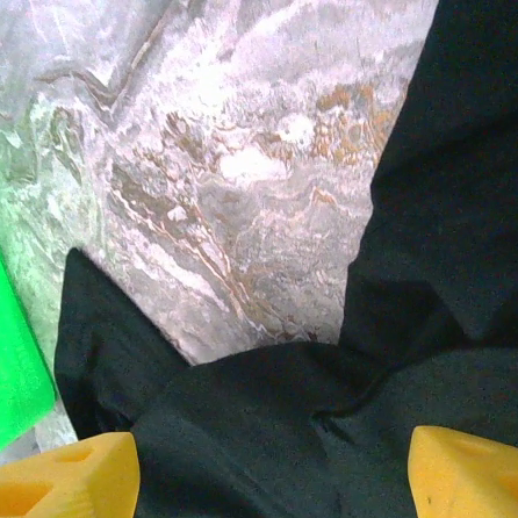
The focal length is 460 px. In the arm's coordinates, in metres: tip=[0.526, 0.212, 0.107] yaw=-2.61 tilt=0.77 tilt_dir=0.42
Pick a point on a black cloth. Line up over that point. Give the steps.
Black cloth: pixel (490, 325)
Going straight down, the gripper lands at: (434, 328)
Offset right in the image ≈ 0.019 m
Offset up in the image ≈ 0.011 m
Image right, in the arm's axes = (cos(yaw), sin(yaw)) = (cos(-2.61), sin(-2.61)) = (-0.862, -0.507)
Image up, in the arm's axes = (-sin(yaw), cos(yaw)) = (0.507, -0.862)
Move = offset right * image right + offset up * image up = 0.019 * (-0.862, -0.507) + 0.011 * (0.507, -0.862) = (-0.011, -0.019) m
Goal = tip + move = (0.526, 0.212) + (-0.011, -0.019) = (0.515, 0.193) m
Distance to move = sqrt((-0.011)^2 + (-0.019)^2) = 0.022 m
Lined up before moving (within 0.02 m)? 0.022 >= 0.02, so no
